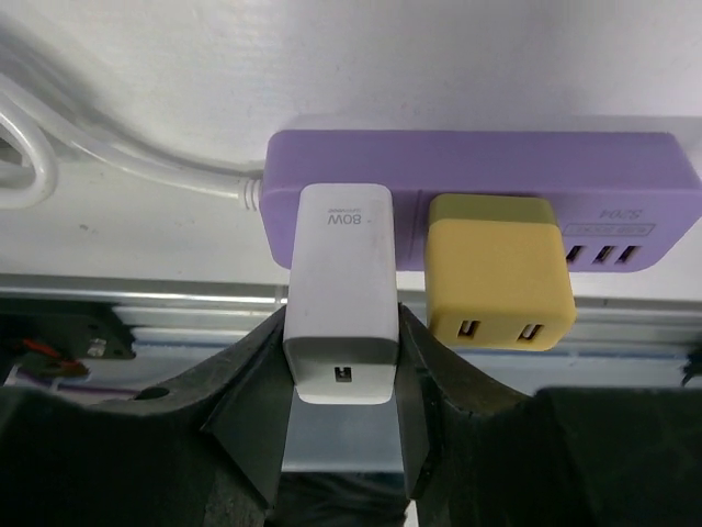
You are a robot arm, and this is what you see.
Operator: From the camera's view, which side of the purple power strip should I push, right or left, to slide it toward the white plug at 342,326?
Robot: Right.
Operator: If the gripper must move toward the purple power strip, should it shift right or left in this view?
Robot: Right.
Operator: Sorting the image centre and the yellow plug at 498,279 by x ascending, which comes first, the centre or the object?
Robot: The centre.
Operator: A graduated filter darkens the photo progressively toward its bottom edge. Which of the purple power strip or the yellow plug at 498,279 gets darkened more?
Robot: The yellow plug.
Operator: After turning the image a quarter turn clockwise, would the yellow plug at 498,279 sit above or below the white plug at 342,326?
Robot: Below.
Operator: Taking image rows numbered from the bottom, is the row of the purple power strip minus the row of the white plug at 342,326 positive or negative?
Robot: Positive.
